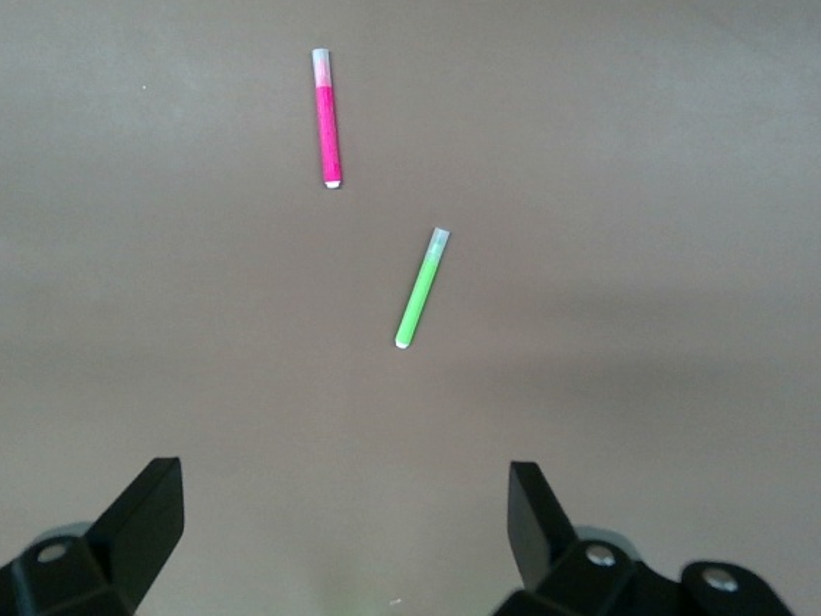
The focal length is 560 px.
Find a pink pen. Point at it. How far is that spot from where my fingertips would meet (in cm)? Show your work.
Where the fingertips would meet: at (351, 476), depth ≈ 16.4 cm
Pink pen: at (322, 56), depth ≈ 53.7 cm
Ahead = object depth - fingertip depth = 53.7 - 16.4 = 37.3 cm
Right of the fingertips ≈ -5.3 cm
Down from the fingertips ≈ -27.0 cm
Total distance = √(ahead² + right² + down²) = √(37.3² + (-5.3)² + (-27.0)²) = 46.4 cm
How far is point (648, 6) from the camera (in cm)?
53.0
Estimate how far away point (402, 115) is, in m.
0.552
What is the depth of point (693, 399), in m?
0.605
